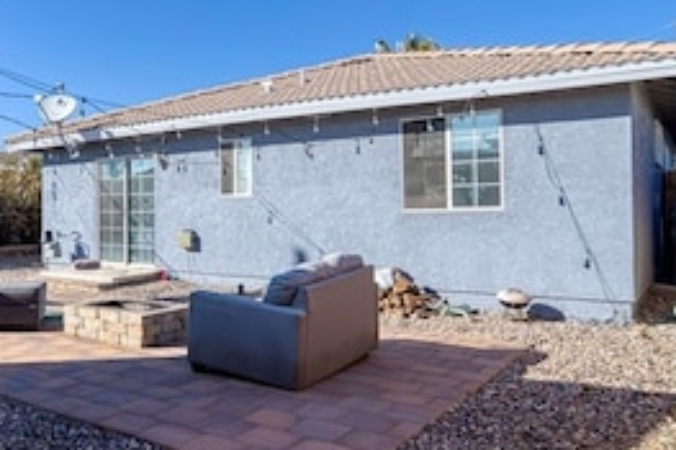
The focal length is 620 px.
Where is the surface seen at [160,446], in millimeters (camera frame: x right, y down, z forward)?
(-1140, 1396, 3792)

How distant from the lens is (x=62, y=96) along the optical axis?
1161cm

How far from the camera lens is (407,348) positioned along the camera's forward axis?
7178 mm

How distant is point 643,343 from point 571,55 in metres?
3.88

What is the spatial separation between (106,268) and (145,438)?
8503 mm

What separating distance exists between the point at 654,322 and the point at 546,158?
2.42m

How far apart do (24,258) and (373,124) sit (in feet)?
34.0

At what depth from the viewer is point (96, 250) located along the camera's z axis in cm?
1219

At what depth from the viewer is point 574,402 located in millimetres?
5626

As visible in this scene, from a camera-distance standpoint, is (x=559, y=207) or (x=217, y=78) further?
(x=217, y=78)

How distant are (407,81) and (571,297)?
145 inches

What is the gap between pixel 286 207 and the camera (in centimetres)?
1058

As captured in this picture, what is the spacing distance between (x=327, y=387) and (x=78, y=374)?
218cm

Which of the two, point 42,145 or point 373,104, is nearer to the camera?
point 373,104

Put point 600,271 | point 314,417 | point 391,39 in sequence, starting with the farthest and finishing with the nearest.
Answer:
1. point 391,39
2. point 600,271
3. point 314,417

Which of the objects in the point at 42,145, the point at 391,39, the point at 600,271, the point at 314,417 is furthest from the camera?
the point at 391,39

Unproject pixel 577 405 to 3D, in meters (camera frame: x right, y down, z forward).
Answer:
(1.64, 1.36, 5.56)

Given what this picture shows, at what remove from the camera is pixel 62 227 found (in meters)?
12.6

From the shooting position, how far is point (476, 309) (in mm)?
9632

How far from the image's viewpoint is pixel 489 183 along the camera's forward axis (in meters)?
9.57

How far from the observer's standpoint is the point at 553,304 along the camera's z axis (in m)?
9.39

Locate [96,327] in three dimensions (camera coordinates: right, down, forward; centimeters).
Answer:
(-273, 117, 654)
